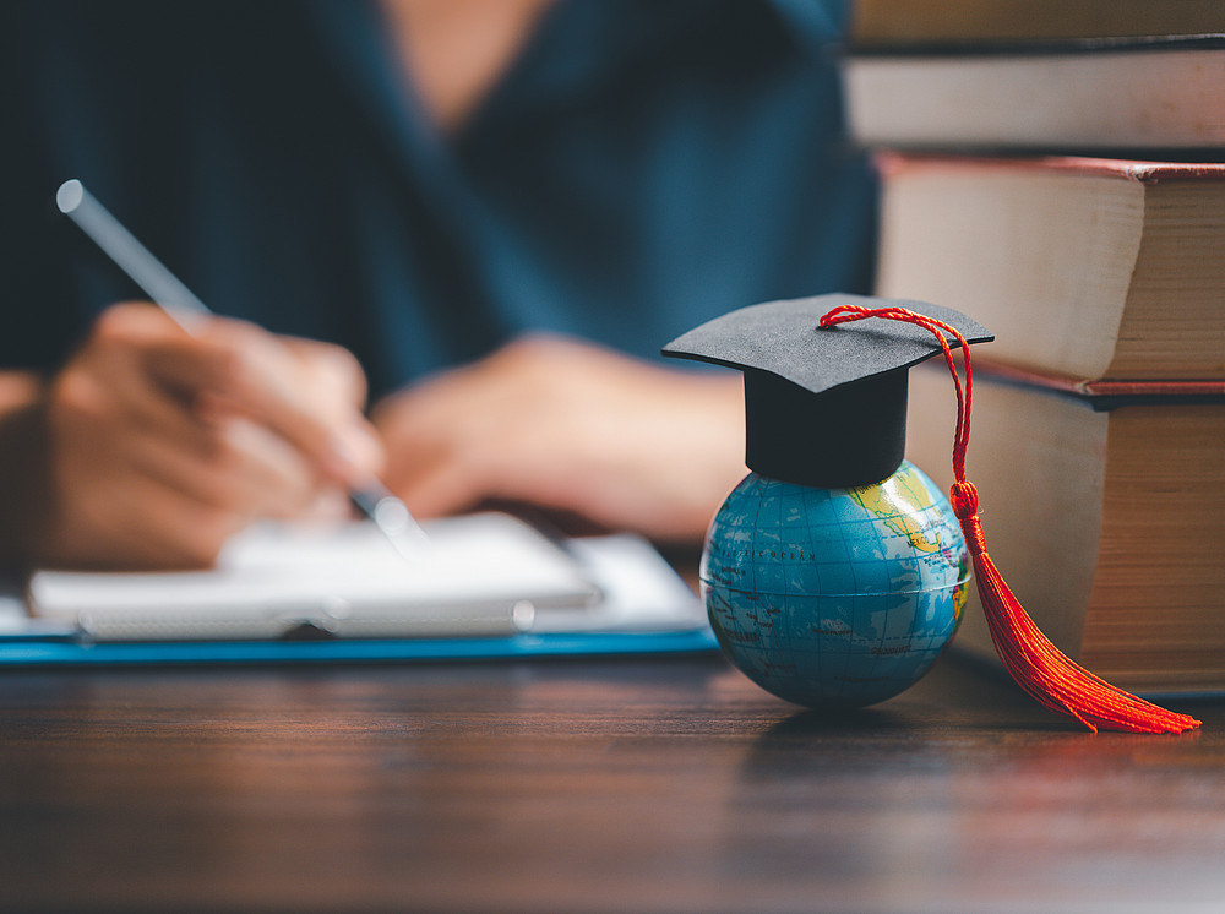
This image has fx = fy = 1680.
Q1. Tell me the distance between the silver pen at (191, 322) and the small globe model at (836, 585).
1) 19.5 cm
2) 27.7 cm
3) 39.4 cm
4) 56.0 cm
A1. 2)

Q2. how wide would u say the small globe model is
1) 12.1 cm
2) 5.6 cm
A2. 2)

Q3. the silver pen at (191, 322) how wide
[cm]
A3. 0.8 cm

